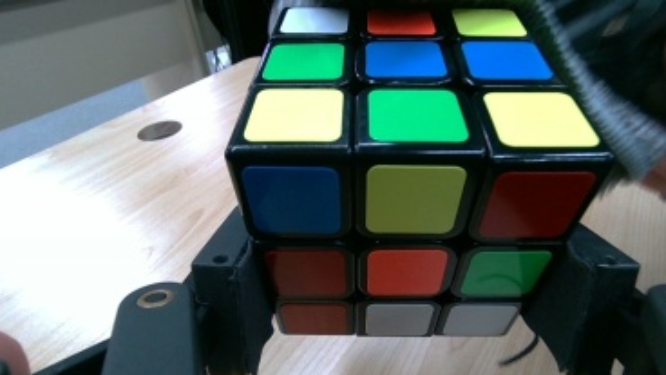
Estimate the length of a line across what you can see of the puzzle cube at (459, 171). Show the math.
Physical span: about 6.4 cm
Opposite edges: (230, 171), (607, 171)
Span in pixels = 607 - 230 = 377 px
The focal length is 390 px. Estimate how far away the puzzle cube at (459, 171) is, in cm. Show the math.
Depth = focal length * physical span / span in pixels = 390 * 6.4 / 377 = 6.6 cm
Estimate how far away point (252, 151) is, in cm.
6.5
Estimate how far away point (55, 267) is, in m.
0.28
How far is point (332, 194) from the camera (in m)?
0.07
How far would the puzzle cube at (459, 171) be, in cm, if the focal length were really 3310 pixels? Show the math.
Depth = focal length * physical span / span in pixels = 3310 * 6.4 / 377 = 56.2 cm
